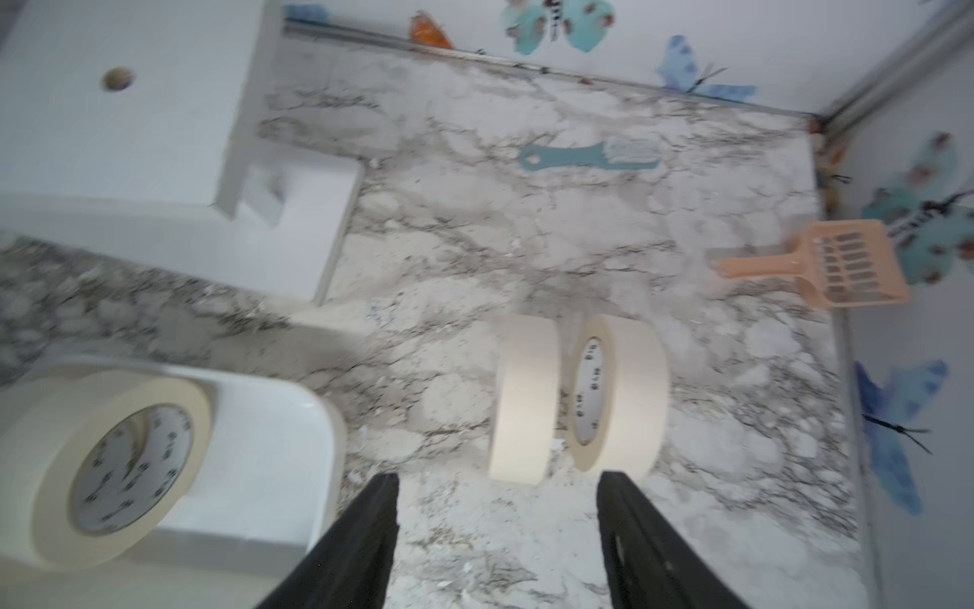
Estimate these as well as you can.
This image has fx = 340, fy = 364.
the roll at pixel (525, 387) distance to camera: 0.21 metres
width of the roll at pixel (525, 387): 0.04 metres
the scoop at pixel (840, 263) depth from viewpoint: 0.37 metres
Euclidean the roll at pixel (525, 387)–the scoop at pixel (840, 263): 0.41 metres
